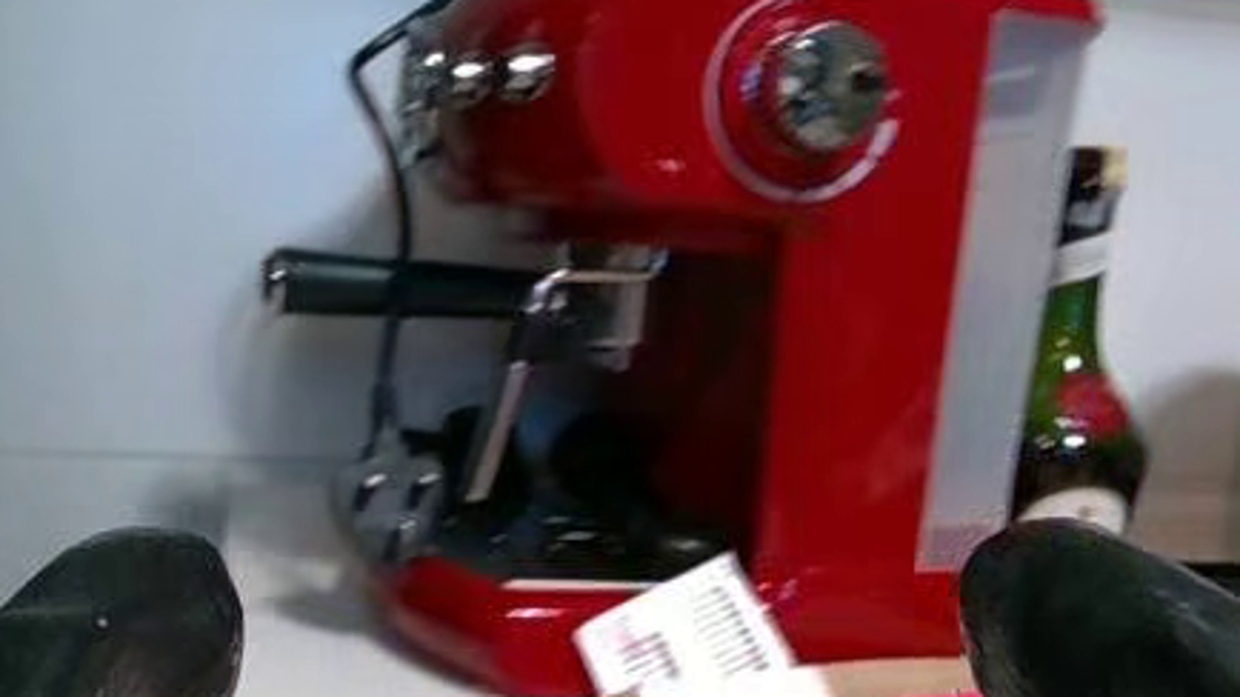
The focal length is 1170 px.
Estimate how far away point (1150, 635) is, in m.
0.075
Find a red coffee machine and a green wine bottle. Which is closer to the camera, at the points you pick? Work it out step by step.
Red coffee machine: at (784, 172), depth ≈ 41.4 cm
Green wine bottle: at (1084, 458), depth ≈ 58.0 cm
Depths: 41.4 < 58.0
Answer: red coffee machine
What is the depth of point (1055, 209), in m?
0.452
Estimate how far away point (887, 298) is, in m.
0.435
